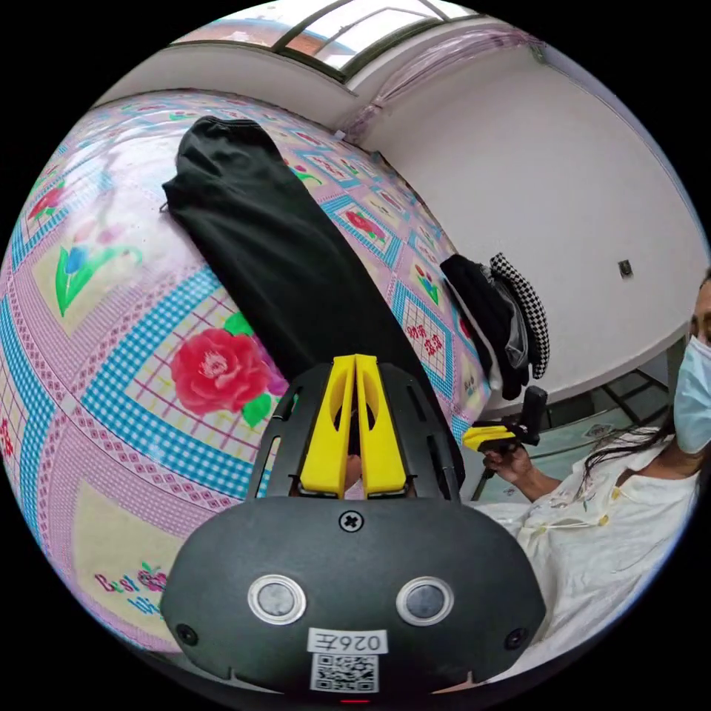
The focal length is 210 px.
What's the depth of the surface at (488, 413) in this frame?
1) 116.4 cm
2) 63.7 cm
1) 116.4 cm
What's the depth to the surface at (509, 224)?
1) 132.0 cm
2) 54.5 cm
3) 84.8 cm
3) 84.8 cm
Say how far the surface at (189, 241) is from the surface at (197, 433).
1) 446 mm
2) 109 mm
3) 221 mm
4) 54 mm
3) 221 mm
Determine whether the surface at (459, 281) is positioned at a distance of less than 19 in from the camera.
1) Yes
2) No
2) No
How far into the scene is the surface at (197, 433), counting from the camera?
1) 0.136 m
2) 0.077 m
1) 0.136 m
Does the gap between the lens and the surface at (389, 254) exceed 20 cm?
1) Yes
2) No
1) Yes
